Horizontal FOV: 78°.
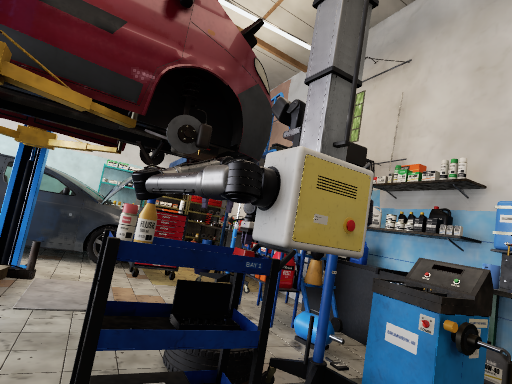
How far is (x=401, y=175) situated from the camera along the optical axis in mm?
3345

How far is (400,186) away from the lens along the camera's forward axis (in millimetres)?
3414

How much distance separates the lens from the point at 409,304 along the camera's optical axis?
6.220 feet

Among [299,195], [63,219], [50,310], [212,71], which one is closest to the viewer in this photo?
[299,195]

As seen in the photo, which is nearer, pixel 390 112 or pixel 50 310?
pixel 50 310

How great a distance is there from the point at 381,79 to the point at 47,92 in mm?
3944

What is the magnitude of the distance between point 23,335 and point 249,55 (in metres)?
2.651

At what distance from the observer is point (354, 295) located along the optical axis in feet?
11.583

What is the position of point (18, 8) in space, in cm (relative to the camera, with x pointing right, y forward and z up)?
(-141.3, 188.0, 109.2)

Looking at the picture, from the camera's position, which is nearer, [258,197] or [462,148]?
[258,197]

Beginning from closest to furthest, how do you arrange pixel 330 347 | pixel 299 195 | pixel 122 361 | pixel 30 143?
1. pixel 299 195
2. pixel 122 361
3. pixel 330 347
4. pixel 30 143

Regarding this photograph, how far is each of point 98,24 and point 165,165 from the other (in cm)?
607.8

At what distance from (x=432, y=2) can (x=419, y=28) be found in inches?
11.92

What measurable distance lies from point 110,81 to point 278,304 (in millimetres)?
3542

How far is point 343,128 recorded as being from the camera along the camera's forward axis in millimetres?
959

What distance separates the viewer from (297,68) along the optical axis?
6065 mm

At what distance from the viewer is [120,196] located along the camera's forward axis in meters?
7.500

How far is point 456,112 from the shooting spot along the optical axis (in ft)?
10.727

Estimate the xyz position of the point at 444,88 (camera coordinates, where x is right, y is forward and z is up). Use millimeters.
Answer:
(2056, 3447, 1129)

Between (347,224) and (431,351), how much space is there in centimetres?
133.4

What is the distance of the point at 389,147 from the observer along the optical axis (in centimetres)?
394.8

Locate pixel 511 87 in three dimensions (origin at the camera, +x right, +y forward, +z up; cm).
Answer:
(231.1, 285.9, 94.5)

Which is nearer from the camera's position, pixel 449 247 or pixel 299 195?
pixel 299 195
